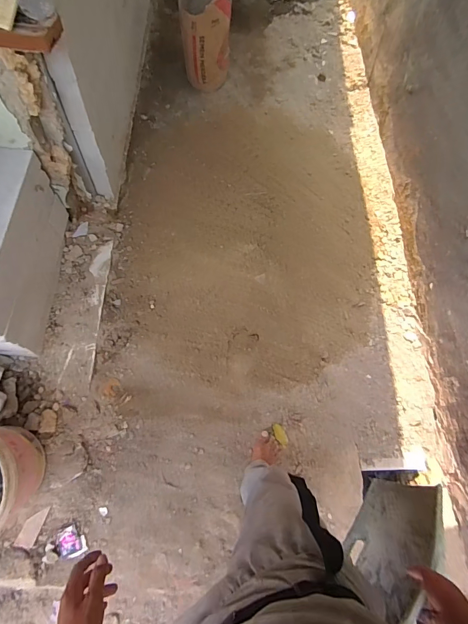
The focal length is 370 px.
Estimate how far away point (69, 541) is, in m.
1.218
